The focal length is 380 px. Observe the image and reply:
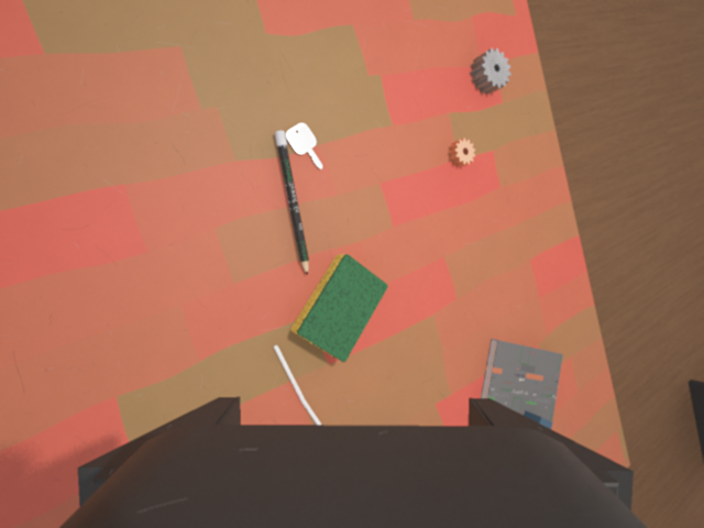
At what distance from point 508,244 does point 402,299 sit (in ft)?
0.63

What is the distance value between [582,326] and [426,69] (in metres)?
0.46

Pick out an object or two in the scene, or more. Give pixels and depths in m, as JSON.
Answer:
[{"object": "sponge", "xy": [340, 307], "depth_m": 0.396}, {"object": "gear", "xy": [461, 153], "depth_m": 0.482}, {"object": "pencil", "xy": [292, 199], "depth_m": 0.391}, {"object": "key", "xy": [303, 142], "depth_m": 0.403}]

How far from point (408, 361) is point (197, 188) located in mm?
303

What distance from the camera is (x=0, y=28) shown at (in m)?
0.30

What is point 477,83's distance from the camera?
50.8cm

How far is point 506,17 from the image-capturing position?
1.767 feet

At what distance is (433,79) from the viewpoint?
0.48 meters

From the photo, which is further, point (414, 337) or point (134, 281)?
point (414, 337)

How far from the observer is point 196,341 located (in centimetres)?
36.0

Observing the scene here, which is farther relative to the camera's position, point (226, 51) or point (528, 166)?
point (528, 166)

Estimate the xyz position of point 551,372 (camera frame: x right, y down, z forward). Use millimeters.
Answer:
(291, 158, 560)

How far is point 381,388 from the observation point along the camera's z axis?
0.45 m

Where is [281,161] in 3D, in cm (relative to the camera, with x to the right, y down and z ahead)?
(-7.2, -10.4, 39.0)

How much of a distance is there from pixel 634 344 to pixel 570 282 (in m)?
1.89

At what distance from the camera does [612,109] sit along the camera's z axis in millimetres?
1955

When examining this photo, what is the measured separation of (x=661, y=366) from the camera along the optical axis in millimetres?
2152

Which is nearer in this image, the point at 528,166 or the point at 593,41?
the point at 528,166
